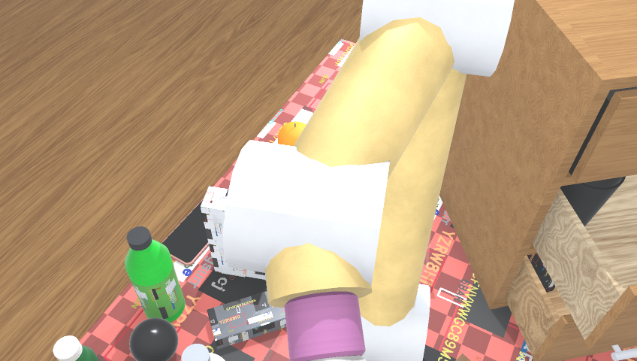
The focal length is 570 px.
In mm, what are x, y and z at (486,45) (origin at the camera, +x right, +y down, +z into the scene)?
(136, -109, 460)

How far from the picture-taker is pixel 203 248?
94.2 centimetres

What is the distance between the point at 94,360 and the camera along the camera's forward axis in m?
0.715

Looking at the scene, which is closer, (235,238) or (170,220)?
(235,238)

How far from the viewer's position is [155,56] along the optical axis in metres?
2.455

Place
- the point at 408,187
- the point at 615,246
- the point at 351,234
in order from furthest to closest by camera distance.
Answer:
the point at 615,246, the point at 408,187, the point at 351,234

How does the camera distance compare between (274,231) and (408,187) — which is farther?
(408,187)

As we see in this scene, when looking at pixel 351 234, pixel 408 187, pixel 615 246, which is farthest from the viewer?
pixel 615 246

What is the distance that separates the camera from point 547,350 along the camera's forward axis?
2.525ft

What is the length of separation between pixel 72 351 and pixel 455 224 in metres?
0.621

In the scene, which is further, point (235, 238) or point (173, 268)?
point (173, 268)

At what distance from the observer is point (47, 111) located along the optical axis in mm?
2215

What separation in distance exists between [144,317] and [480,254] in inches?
20.77

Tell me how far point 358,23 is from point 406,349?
2162 mm

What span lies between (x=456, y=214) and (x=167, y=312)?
49.4 cm

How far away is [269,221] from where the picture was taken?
16.75 inches

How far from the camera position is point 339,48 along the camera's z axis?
132.8 cm

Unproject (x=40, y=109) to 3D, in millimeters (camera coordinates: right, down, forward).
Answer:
(-1088, -277, 2223)

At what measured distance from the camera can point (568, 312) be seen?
863mm

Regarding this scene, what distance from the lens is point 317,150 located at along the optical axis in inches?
17.53

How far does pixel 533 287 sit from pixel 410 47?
475 mm

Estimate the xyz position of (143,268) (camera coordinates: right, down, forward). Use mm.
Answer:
(-234, 118, 758)

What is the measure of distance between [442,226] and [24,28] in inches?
92.61
